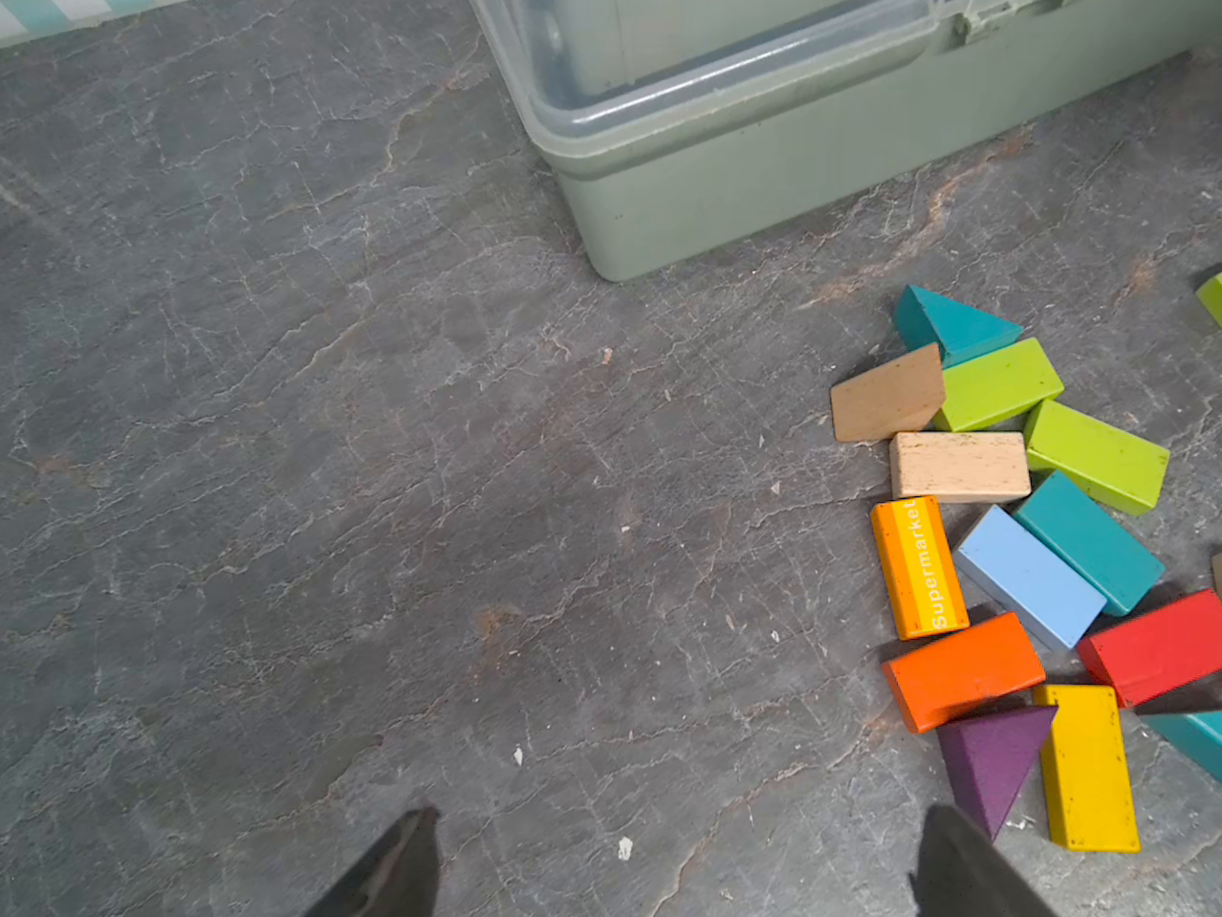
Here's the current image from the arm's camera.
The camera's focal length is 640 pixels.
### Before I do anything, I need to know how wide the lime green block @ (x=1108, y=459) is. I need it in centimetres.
3.3 centimetres

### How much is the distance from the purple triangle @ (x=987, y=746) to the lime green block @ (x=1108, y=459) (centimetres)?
14.3 centimetres

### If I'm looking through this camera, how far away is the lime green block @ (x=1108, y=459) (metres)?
0.300 metres

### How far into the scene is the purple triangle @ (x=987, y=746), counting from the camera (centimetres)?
25.3 centimetres

